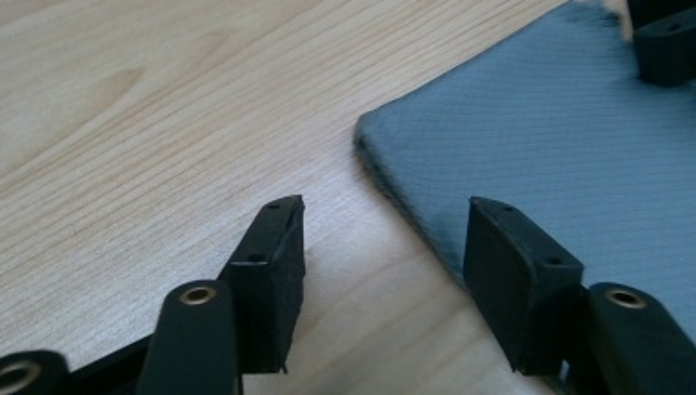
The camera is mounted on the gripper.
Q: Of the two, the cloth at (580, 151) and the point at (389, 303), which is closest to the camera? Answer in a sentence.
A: In the depth comparison of the cloth at (580, 151) and the point at (389, 303), the closer one is the point at (389, 303).
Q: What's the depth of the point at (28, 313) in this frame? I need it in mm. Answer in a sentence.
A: Along the camera's viewing axis, the point at (28, 313) is 103 mm out.
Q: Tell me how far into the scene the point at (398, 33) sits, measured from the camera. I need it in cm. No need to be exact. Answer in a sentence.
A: The point at (398, 33) lies at roughly 16 cm from the camera.
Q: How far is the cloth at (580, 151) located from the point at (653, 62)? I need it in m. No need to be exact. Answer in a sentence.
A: Measured point to point, the cloth at (580, 151) and the point at (653, 62) are 0.05 m apart.
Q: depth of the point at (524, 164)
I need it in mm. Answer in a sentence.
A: From where the picture was taken, the point at (524, 164) is about 117 mm away.
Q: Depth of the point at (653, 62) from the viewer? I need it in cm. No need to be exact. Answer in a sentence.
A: From the lens, the point at (653, 62) is about 14 cm away.
